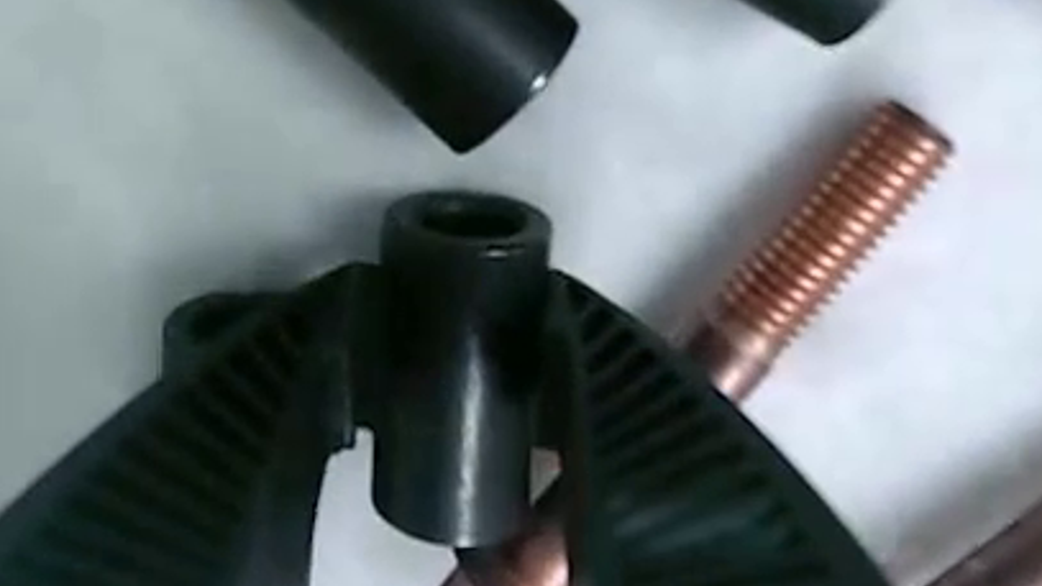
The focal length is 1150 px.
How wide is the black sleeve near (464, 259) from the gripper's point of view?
1.6 cm.
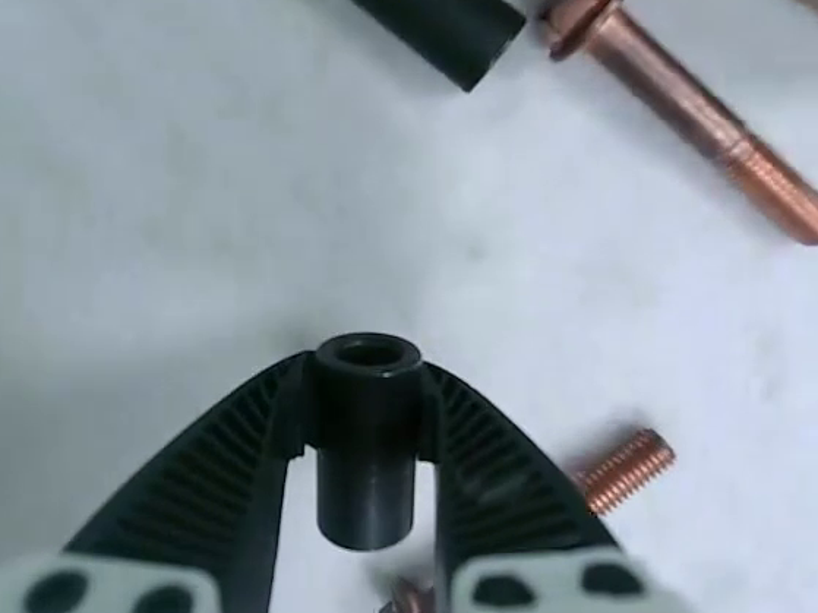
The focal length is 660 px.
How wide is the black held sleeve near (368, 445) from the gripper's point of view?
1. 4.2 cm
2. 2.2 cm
2
